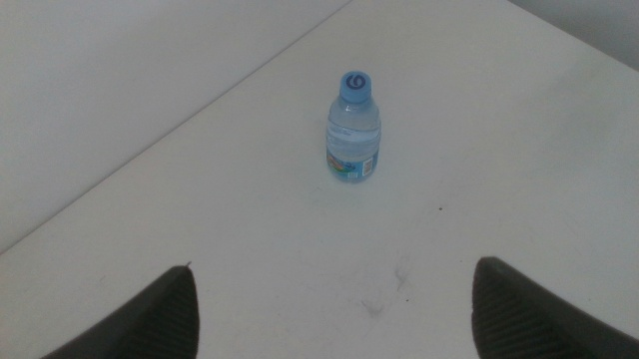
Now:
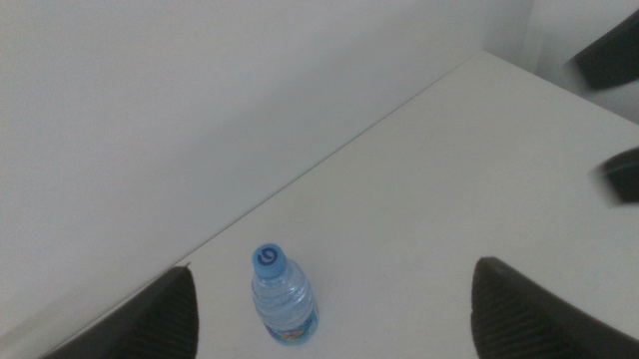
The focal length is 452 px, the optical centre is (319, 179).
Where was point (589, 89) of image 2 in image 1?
moved
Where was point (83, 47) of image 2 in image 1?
out of view
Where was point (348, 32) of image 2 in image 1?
out of view
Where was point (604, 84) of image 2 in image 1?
moved
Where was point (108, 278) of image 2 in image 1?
[19, 201]
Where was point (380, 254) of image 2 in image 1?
[314, 167]
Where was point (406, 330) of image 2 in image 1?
[339, 239]
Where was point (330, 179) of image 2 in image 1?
[262, 92]
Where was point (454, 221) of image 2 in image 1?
[387, 132]
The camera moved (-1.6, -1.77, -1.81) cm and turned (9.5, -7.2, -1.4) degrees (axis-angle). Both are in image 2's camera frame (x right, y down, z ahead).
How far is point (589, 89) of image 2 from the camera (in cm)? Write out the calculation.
In image 1: it moved, so can't triangulate
Depth by eye ≈ 23.0 cm
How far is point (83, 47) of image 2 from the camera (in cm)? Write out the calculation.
In image 1: out of view, so can't triangulate
Depth by eye ≈ 40.3 cm
